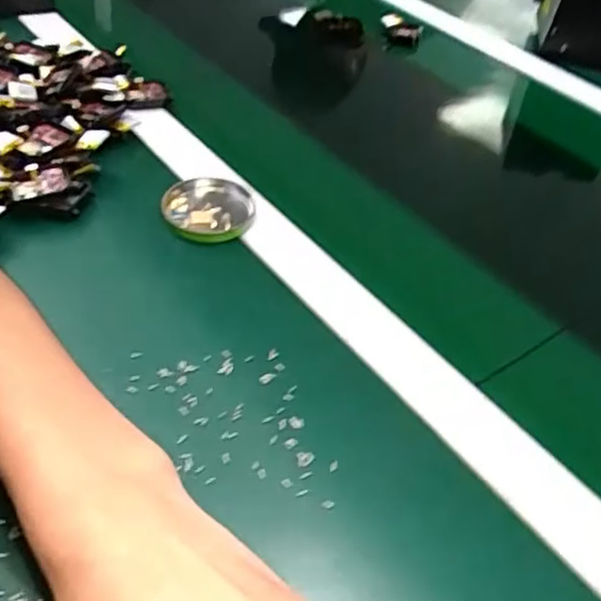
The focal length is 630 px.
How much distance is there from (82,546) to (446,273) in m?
0.381

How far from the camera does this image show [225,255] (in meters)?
0.429

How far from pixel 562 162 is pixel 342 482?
0.644 metres

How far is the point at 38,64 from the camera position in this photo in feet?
1.701

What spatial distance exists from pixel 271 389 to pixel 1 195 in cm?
23.1

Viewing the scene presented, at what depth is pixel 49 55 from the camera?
536 millimetres

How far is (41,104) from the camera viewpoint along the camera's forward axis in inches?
18.87

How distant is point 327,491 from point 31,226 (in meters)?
0.274

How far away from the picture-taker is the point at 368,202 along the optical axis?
0.566 m

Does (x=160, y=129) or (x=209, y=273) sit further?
(x=160, y=129)

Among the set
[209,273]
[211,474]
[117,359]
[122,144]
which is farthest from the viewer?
[122,144]

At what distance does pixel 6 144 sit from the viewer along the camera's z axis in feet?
1.455

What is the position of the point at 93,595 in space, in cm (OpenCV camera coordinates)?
(-6.5, 9.3, 19.9)

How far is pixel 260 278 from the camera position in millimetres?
415

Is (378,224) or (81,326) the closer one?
(81,326)

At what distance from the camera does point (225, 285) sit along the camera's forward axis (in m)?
0.412

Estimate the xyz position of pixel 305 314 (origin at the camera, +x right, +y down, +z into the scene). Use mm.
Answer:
(3, 9, 395)

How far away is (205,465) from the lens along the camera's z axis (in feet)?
1.038

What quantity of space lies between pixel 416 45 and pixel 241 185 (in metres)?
0.408

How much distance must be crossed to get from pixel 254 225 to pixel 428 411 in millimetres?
183

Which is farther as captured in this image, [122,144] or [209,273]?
[122,144]

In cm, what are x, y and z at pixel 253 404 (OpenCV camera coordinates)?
(-2.6, 5.7, 34.5)

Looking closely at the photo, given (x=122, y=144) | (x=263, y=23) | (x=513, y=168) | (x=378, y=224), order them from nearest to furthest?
(x=122, y=144) < (x=378, y=224) < (x=513, y=168) < (x=263, y=23)
